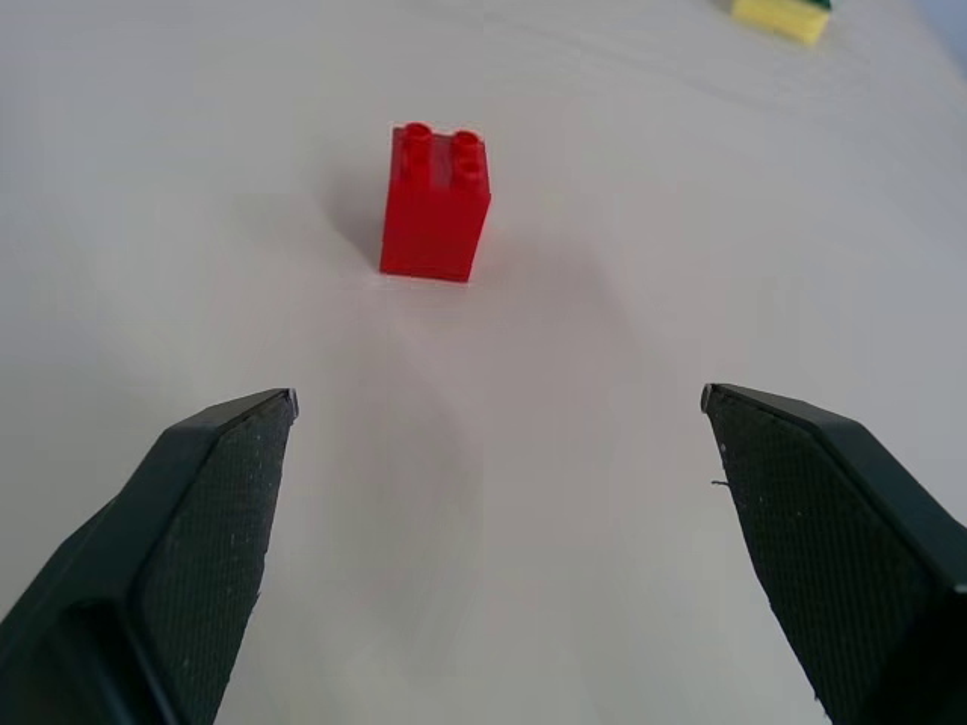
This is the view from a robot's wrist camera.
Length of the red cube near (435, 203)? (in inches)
1.9in
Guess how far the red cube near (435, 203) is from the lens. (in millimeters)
184mm
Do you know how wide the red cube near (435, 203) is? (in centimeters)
3.1cm
